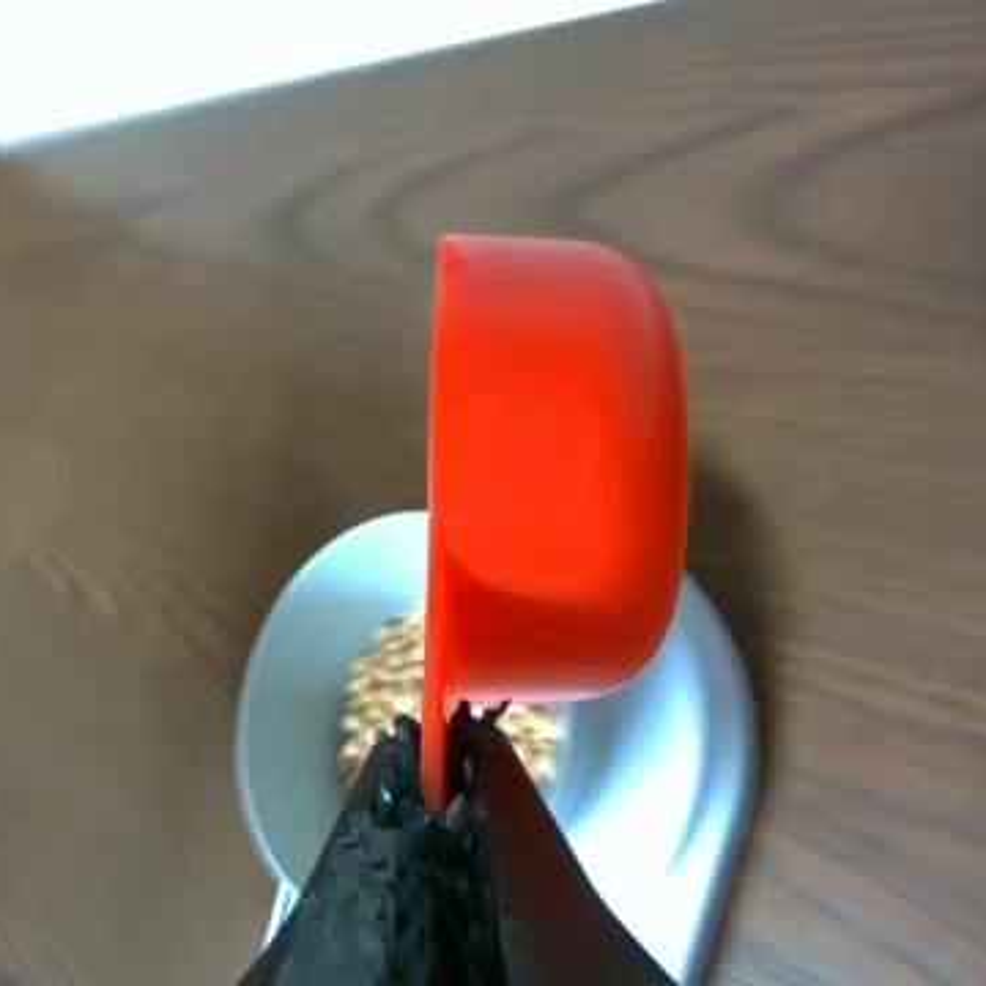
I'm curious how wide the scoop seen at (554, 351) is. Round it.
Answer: I'd say 1 in.
